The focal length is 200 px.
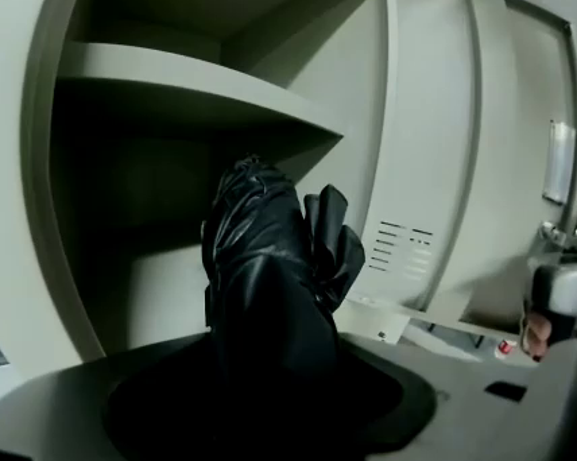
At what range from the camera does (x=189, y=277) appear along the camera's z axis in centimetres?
24.4

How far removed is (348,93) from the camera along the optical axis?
222 mm

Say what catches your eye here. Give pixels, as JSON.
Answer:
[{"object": "umbrella", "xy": [270, 291]}]

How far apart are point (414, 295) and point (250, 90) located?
0.893ft

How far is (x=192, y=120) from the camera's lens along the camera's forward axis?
8.82 inches

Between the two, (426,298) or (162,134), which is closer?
(426,298)

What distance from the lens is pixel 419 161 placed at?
7.69 inches

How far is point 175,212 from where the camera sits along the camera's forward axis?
44.0 centimetres

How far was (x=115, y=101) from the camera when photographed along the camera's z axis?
10.8 cm

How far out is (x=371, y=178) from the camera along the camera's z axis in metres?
0.22

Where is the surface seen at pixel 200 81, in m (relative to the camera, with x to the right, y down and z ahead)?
(-0.053, -0.094, 0.103)

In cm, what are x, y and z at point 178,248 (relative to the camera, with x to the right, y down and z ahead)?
(-18.6, 3.1, 31.5)

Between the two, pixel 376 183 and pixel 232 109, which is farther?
pixel 376 183

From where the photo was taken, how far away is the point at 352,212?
0.25 metres

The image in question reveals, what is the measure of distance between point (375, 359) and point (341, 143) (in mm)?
233

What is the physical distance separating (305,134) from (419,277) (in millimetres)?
238

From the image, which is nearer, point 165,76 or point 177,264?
point 165,76

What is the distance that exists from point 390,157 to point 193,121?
0.808 ft
